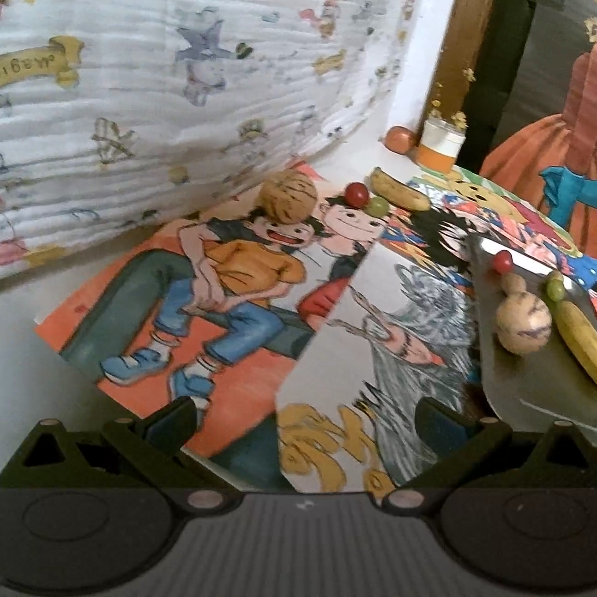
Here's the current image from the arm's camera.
### If this photo were mirrored left-to-right, would the green grape at (x=377, y=206) appear on the left or right of the netted brown melon?
Left

### Which vertical edge of the frame is the closest one to the printed white cloth at (x=118, y=112), right or left?
Left

### With +z pointing forward from the camera, does the red grape at (x=357, y=194) have the greater z coordinate compared with the bright cartoon posters?
Yes

### Viewing this image upside down (turned, not mirrored), which side of the bright cartoon posters is the green grape at (x=377, y=206) on, right or left?
Left

### Pushing the red grape at (x=357, y=194) in a straight line until it touches the bright cartoon posters: which way does the red grape at (x=357, y=194) travel in the camera's view, left or right?
Left

